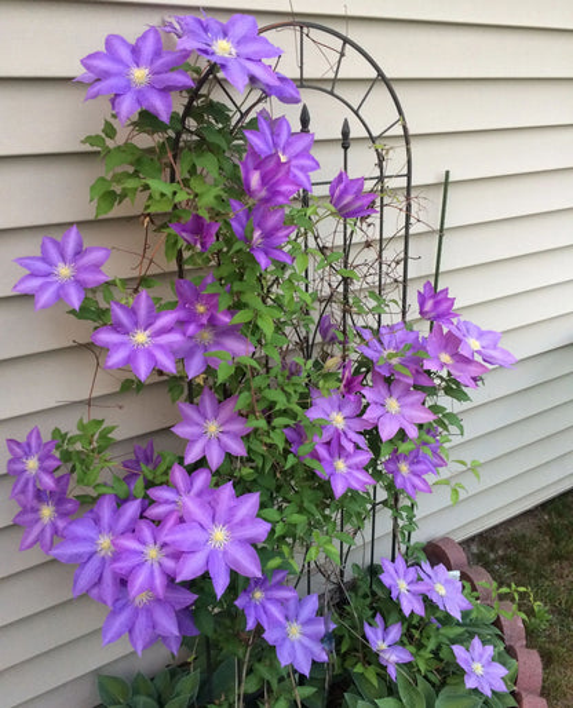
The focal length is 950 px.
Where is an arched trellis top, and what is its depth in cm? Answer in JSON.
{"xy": [335, 84], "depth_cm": 153.9}
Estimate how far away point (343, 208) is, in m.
1.39
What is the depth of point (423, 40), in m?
1.63
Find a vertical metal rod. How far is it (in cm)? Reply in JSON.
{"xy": [306, 203], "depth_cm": 148.7}
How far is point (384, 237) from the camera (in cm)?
171.0
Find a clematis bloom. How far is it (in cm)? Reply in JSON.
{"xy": [135, 75], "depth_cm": 122.4}
